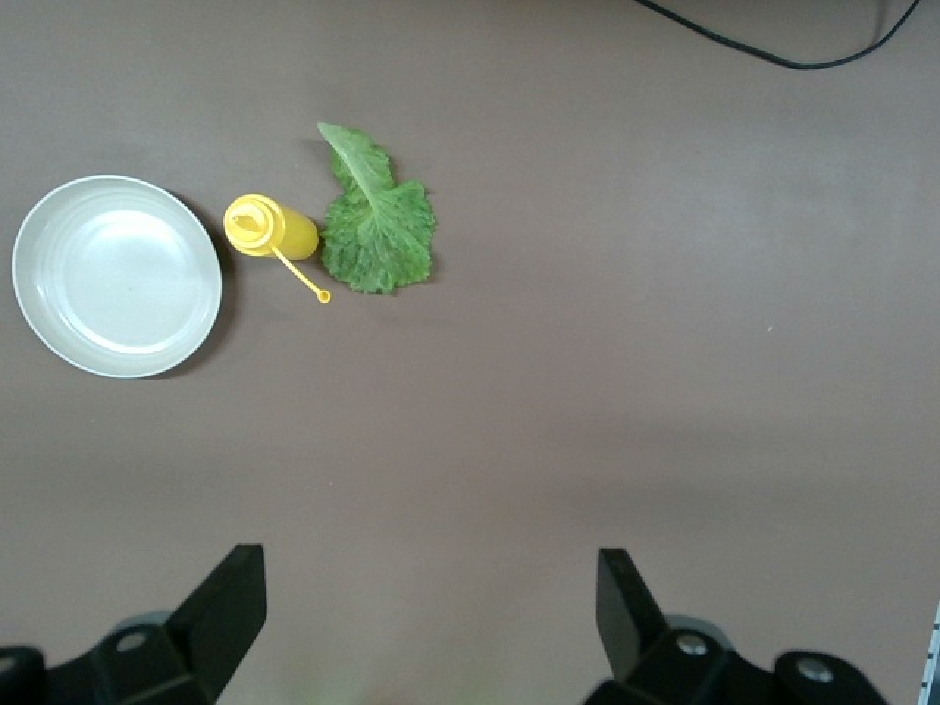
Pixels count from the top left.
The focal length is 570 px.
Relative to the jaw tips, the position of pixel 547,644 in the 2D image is lower.
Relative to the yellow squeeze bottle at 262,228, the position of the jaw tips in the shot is lower.
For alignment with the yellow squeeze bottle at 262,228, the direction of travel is left.
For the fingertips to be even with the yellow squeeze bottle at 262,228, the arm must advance 28.8 cm.
